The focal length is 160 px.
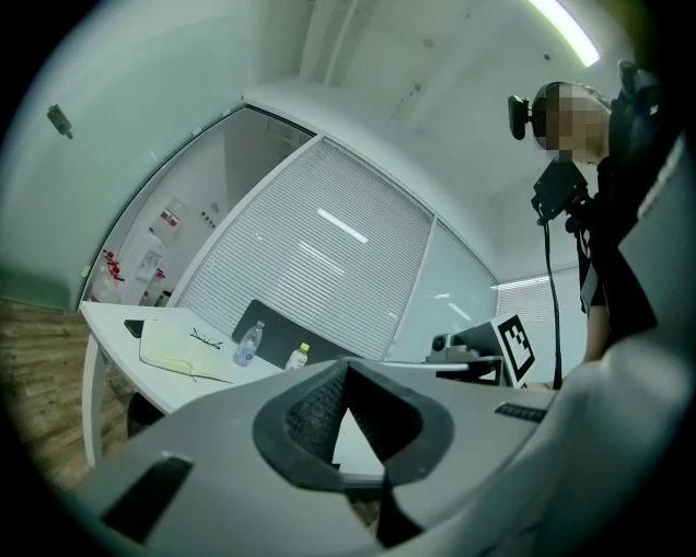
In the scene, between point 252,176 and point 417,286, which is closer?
point 417,286

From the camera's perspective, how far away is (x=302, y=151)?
3.478 ft

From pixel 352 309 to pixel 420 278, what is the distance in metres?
0.614

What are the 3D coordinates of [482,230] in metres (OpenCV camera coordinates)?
(1.655, -0.588, 1.669)

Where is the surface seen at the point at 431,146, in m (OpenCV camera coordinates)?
(0.963, -1.511, 1.460)

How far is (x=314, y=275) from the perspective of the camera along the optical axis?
95.2 centimetres

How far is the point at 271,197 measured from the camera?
947 mm

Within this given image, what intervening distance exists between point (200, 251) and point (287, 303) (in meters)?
0.580

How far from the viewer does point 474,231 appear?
160.5 centimetres

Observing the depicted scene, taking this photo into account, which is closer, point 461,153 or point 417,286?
point 417,286

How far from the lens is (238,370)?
0.496 m

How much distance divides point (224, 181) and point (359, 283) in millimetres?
2434

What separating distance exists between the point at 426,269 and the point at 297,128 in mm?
1674

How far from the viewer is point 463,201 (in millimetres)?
1630

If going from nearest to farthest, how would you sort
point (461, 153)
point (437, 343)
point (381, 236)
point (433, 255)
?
point (437, 343), point (381, 236), point (433, 255), point (461, 153)

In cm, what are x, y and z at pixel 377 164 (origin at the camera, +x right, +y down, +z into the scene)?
(25.7, -99.9, 126.4)

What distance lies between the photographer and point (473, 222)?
5.338ft

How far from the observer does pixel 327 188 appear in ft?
3.580

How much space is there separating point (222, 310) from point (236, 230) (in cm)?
46.6

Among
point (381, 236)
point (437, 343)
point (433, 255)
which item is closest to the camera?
point (437, 343)

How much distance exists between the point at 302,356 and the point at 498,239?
2696mm

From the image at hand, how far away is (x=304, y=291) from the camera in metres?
0.917

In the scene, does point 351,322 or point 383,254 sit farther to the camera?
point 383,254
